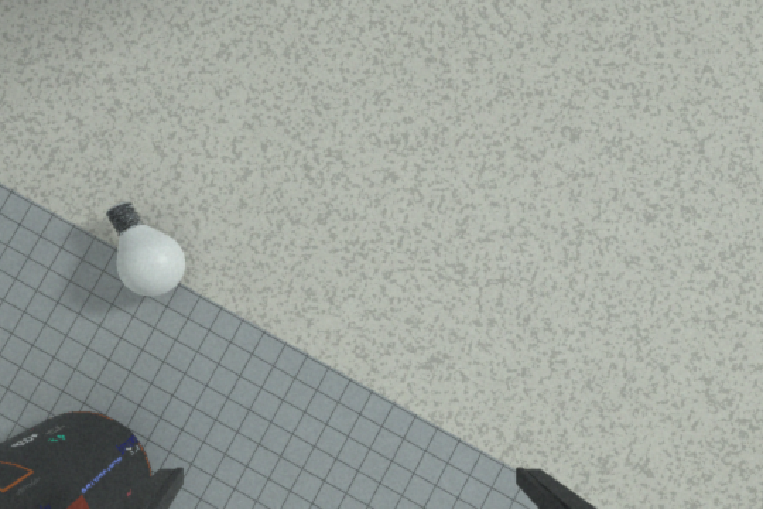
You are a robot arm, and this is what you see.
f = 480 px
1. can u tell if the bulb seen at 144,253 is left or right of gripper
The answer is left.
2. How much should the claw move across and up or down to aim at the surface at 666,236?
Move 17 centimetres right and 8 centimetres up.
3. I want to touch the surface at 625,161. How should I move, in my own frame?
It's 15 centimetres right, 12 centimetres up and 10 centimetres forward.
4. How far is it, along the gripper's heading, from the fingertips to the bulb seen at 144,253?
The bulb seen at 144,253: 7 centimetres.
5. Find: distance between gripper tips and the surface at 112,416.
15 centimetres away.
